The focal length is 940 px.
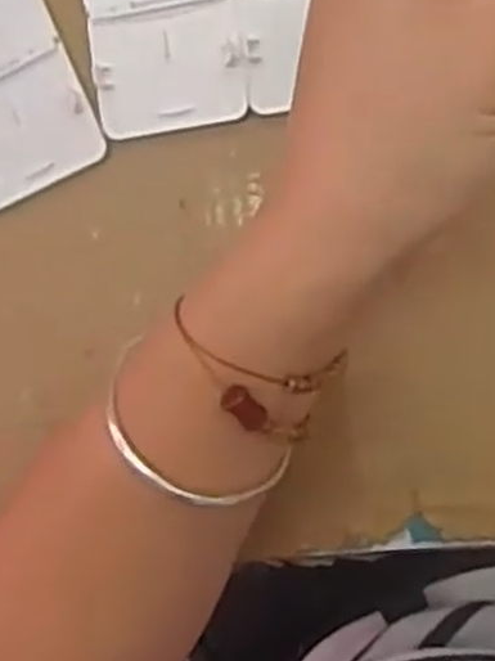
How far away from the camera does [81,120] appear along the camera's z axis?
338mm

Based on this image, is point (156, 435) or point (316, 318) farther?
point (156, 435)

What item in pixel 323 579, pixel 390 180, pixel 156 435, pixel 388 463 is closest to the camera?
pixel 390 180

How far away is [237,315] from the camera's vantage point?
24.5cm

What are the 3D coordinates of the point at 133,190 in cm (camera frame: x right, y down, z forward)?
(-4.0, -5.0, 34.1)

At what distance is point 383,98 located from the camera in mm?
218

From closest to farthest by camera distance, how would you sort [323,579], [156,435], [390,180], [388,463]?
[390,180]
[156,435]
[388,463]
[323,579]

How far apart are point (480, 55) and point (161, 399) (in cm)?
12.6

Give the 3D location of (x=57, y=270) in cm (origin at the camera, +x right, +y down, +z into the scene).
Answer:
(-6.8, -2.1, 34.6)

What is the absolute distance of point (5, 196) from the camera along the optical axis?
0.346m

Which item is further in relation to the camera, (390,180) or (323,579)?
(323,579)

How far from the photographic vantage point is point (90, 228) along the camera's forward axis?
0.345m

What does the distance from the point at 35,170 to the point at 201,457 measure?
5.30 inches

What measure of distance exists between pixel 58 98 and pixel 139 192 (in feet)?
0.141

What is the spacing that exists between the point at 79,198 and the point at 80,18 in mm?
62

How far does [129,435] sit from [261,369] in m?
0.045

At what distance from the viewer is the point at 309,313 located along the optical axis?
0.241 metres

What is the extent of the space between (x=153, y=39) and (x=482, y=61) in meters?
0.154

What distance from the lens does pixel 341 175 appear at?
227mm

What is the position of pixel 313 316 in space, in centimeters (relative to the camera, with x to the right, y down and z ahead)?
(1.7, -0.4, 24.2)

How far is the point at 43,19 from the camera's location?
13.42 inches

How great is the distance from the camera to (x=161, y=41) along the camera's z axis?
1.088 feet

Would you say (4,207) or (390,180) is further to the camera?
(4,207)
